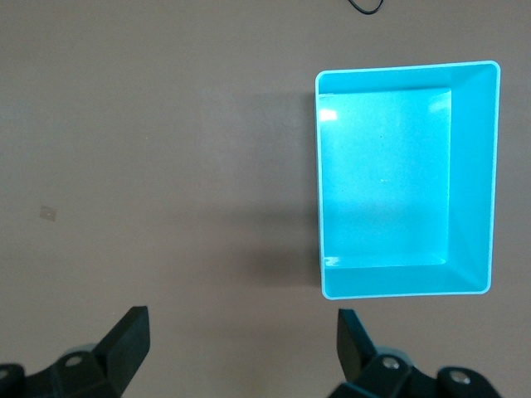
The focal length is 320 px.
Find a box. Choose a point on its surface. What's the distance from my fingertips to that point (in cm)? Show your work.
Where the fingertips would meet: at (246, 317), depth: about 16.4 cm
Box: at (472, 166), depth: about 47.1 cm
Ahead = object depth - fingertip depth = 47.1 - 16.4 = 30.7 cm
Right of the fingertips: about 31.4 cm
Down from the fingertips: about -11.0 cm
Straight-line distance = sqrt(ahead^2 + right^2 + down^2) = sqrt(30.7^2 + 31.4^2 + (-11.0)^2) = 45.3 cm
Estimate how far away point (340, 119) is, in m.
0.53
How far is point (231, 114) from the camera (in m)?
0.53
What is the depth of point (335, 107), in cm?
52.4
